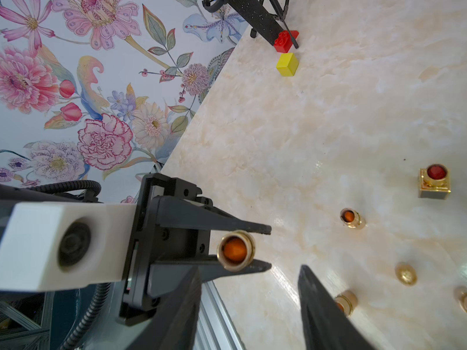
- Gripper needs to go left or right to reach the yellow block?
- My answer: right.
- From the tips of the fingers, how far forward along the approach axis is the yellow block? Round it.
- It's 0.36 meters.
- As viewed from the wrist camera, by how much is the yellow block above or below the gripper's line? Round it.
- Looks like 0.08 meters up.
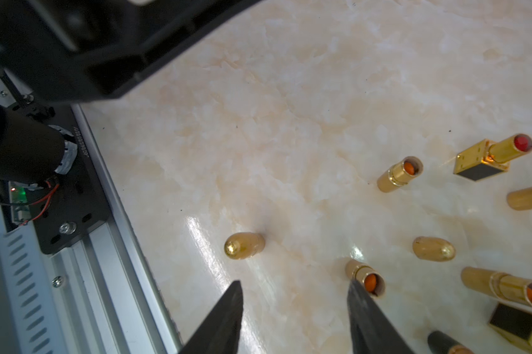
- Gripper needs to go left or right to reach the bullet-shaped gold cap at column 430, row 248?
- My answer: right.
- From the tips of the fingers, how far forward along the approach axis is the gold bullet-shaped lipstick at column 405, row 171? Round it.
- It's 0.09 meters.
